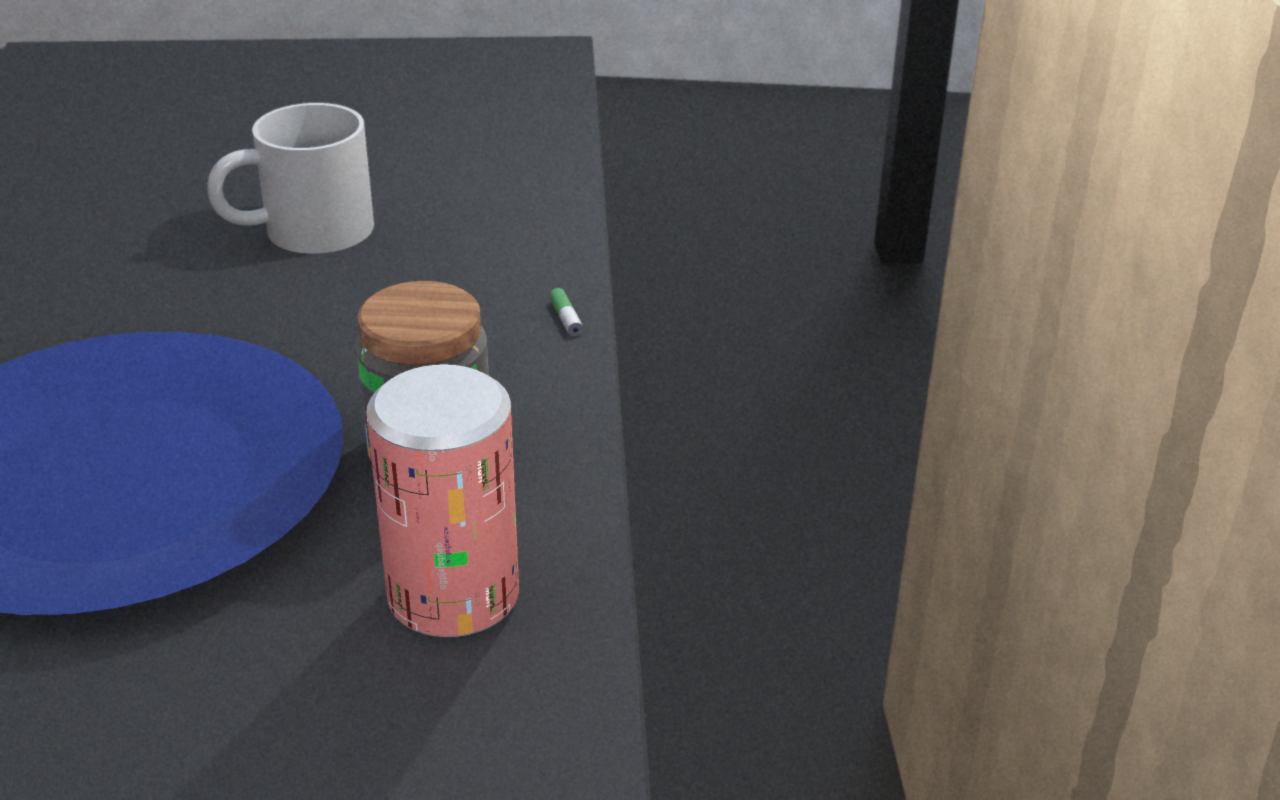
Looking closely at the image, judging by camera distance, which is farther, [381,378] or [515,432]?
[515,432]

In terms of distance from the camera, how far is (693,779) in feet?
5.969

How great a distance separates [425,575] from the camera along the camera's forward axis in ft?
2.387

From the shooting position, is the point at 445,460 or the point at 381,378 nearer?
the point at 445,460

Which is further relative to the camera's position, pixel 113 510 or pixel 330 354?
pixel 330 354

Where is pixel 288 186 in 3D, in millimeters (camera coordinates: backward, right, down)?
(-1032, -235, -143)

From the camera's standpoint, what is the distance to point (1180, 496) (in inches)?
38.58

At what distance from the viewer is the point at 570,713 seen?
2.345 feet

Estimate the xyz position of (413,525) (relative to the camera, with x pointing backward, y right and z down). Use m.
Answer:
(-0.711, -0.105, 0.058)

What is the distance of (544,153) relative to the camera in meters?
1.190

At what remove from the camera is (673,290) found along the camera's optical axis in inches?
107.49

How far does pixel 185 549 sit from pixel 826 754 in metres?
1.206

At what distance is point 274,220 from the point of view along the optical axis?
1.056 m

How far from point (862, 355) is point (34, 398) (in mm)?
1819

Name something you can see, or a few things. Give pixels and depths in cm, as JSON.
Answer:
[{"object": "can", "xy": [445, 498], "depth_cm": 70.0}, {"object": "plate", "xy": [151, 465], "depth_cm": 85.8}]

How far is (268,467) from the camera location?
85.1 cm

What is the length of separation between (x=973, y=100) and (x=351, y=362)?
741mm

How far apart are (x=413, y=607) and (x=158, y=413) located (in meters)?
0.249
